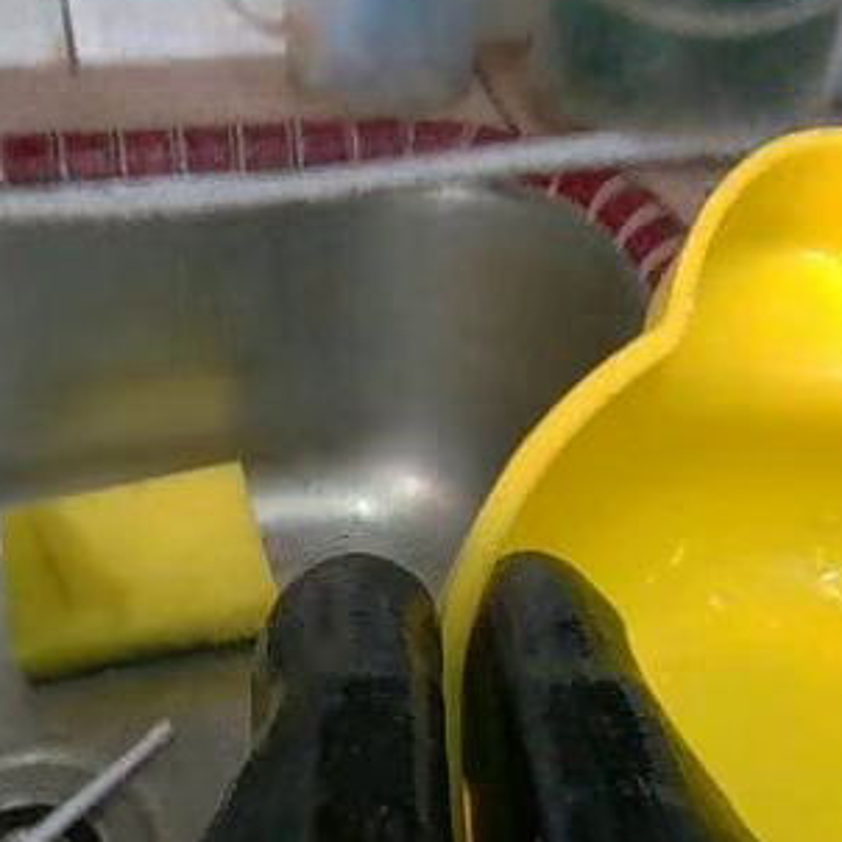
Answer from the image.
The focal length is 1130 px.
real length of the yellow sponge (cm)? No need to be exact.
9
Depth reading at the yellow sponge (cm)? No need to be exact.
39
